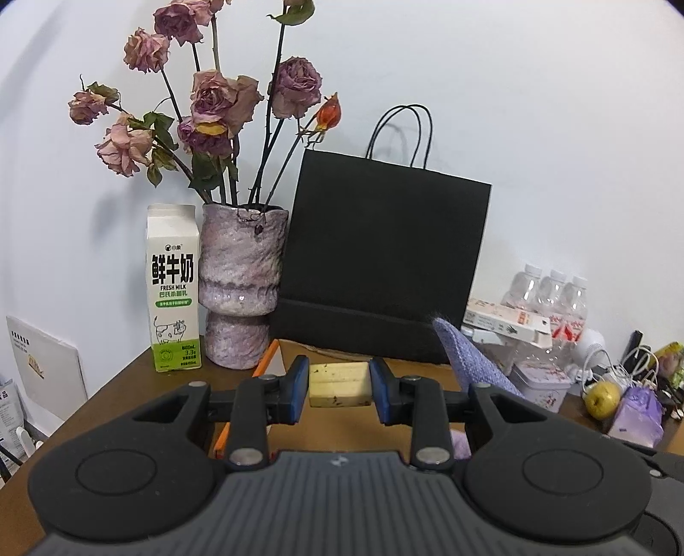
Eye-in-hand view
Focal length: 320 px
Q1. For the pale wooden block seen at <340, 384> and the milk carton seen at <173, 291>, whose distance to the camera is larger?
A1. The milk carton

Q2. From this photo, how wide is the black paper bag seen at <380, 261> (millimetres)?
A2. 246 mm

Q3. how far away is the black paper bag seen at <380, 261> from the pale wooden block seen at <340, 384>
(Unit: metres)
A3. 0.283 m

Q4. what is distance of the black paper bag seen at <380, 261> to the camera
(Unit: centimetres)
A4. 40.3 cm

